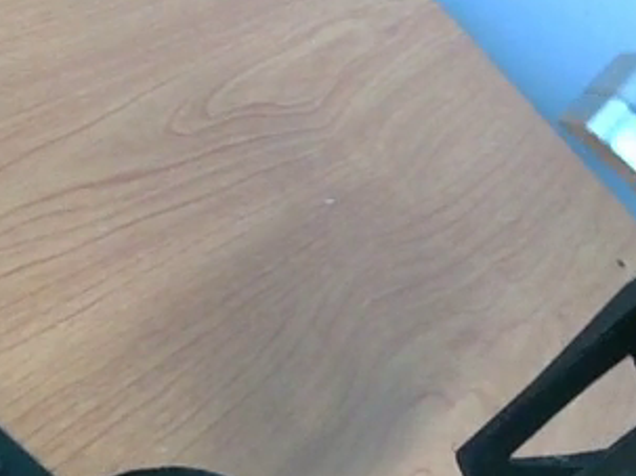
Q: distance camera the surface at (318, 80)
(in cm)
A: ~44.5cm.
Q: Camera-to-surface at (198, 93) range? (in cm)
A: ~37.6cm.
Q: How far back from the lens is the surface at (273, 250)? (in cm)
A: ~34.3cm.
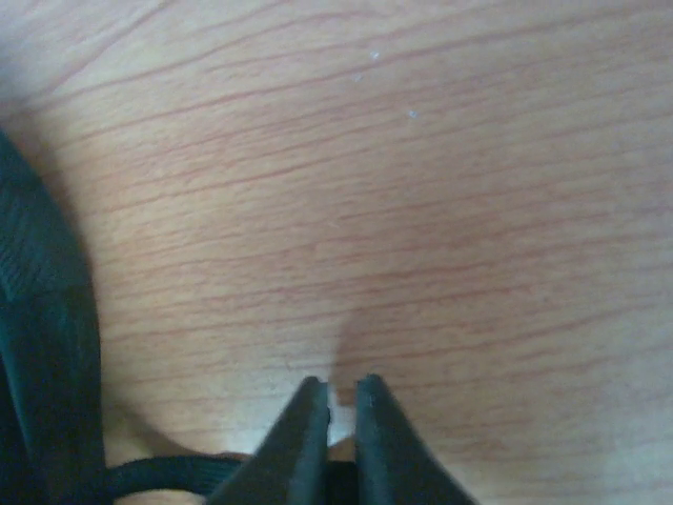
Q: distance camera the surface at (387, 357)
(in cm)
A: ~9.9cm.
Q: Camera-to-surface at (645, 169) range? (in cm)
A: ~8.2cm.
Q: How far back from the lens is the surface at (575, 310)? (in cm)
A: ~8.7cm.
